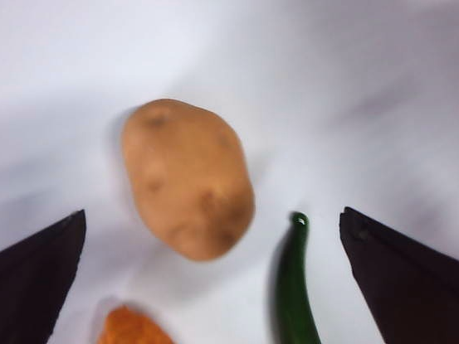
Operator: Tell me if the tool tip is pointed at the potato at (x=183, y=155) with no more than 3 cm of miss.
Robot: Yep.
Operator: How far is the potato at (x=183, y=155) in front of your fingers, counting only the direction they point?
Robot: Roughly 5.8 cm.
